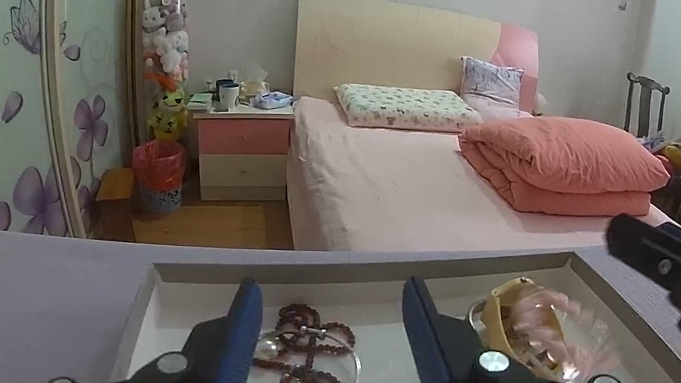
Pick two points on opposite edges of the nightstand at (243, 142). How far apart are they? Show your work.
Actual size ≈ 46.2 cm
Opposite edges: (243, 105), (243, 200)
Size in pixels = 200 - 105 = 95 px
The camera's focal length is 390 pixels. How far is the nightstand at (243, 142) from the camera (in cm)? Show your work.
Distance from the camera = focal length · actual size / size in pixels = 390 · 46.2 / 95 = 189.7 cm
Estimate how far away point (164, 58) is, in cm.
169.9
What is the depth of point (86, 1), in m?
1.21
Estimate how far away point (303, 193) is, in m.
1.38
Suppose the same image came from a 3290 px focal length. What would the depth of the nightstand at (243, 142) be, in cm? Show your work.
Distance from the camera = focal length · actual size / size in pixels = 3290 · 46.2 / 95 = 1600.0 cm
